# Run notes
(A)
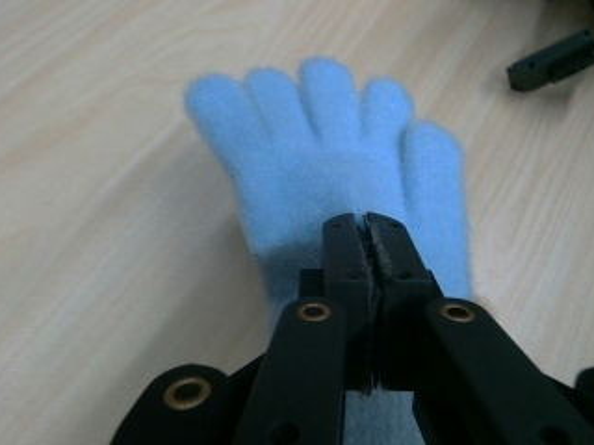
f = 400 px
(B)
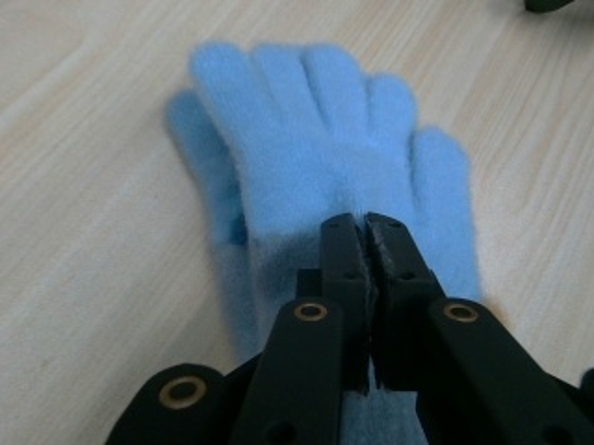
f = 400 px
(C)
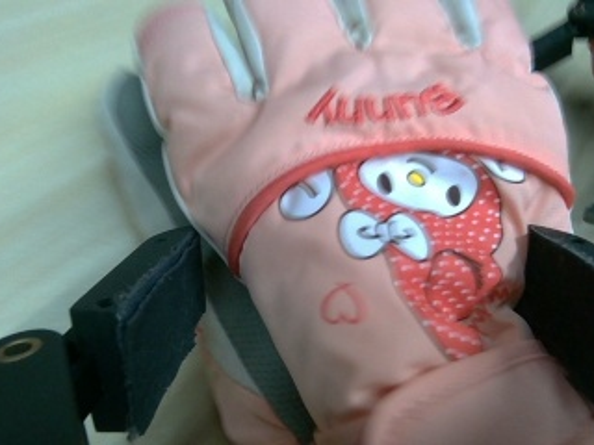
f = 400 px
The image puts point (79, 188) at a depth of 14.2 cm.
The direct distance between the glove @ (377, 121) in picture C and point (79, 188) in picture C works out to 10.8 cm.
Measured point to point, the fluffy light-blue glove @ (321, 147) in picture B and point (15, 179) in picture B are 9.3 cm apart.
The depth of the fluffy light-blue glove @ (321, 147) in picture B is 11.8 cm.
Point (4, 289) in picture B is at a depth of 11.8 cm.
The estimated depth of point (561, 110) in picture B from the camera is 16.2 cm.
